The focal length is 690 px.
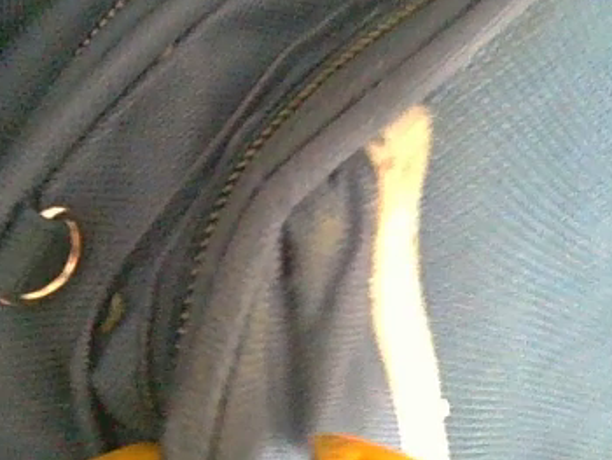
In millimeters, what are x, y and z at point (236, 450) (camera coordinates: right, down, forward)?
(-8, 26, 82)

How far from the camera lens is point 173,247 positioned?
0.090 m

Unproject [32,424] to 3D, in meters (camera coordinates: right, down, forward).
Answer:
(-0.039, 0.028, 0.094)

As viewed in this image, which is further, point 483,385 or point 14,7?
point 483,385

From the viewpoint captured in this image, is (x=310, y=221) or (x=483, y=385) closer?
(x=310, y=221)

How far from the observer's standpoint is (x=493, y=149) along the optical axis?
0.116 metres

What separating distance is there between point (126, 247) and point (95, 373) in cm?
1.8

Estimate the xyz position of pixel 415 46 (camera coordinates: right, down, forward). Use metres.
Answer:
(0.014, -0.023, 0.088)

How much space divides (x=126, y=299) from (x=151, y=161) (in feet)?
0.063

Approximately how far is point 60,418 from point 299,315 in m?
0.037

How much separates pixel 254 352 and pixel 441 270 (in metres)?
0.048

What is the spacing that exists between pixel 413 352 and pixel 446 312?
10mm

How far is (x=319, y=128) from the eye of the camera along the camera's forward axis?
0.277 feet

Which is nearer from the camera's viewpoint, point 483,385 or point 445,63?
point 445,63

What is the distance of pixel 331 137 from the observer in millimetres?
84

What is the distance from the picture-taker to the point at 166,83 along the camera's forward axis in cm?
9.1

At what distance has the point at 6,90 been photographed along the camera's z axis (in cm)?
8.8

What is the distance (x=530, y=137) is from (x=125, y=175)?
70 millimetres

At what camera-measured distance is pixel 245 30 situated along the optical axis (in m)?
0.094

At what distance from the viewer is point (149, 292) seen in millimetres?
91

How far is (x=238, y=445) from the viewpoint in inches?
3.23
